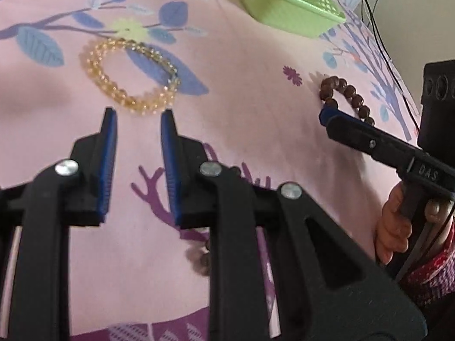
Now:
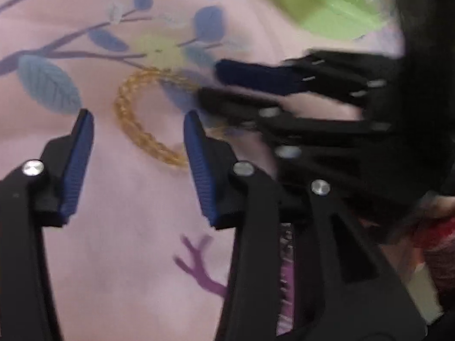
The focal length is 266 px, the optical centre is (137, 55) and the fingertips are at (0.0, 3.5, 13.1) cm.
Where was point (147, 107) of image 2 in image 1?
[114, 67]
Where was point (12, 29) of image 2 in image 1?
[13, 9]
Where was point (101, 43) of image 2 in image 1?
[82, 22]
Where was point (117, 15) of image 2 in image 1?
[97, 3]
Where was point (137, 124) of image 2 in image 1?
[105, 76]
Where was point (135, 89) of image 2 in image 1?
[105, 53]
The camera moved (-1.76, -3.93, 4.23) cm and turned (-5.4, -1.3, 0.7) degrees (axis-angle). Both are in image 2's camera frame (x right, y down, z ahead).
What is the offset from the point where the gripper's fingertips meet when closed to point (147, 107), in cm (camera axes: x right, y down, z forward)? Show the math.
In image 1: (114, 67)
Lens distortion: small
Without the rotation = (114, 67) rotated by (5.4, 1.3, -0.7) degrees = (120, 42)
Disparity in y = 42 - 107 = -65 px
Pixels from centre = 42 - 55 = -13 px
Depth = (focal length * move down - pixels from centre * move ahead) / disparity = (266 * (-3.93) - (-13) * 4.23) / (-65) = (-1045.38 - (-54.99)) / (-65) = -990.39 / (-65) = 15.2 cm
Right of the camera = (x - centre x) * depth / focal length = (147 - 137) * 15.2 / 266 = 0.6 cm
Down from the camera = (y - centre y) * depth / focal length = (107 - 55) * 15.2 / 266 = 3.0 cm
From the fingertips = (right, down, depth) - fingertips = (0.6, 3.0, 15.2) - (0.0, 3.5, 13.1) = (0.6, -0.5, 2.1) cm
If I closed now, would that point be between the fingertips? no
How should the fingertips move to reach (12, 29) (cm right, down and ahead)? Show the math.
In image 1: (13, 9)
Lens distortion: too large to triangulate
Depth by eye ≈ 15.8 cm
Right of the camera ≈ -8.1 cm
Down from the camera ≈ -1.7 cm
From the fingertips = (right, down, depth) - fingertips = (-8.1, -1.7, 15.8) - (0.0, 3.5, 13.1) = (-8.1, -5.2, 2.7) cm
If I closed now, would that point be between the fingertips? no
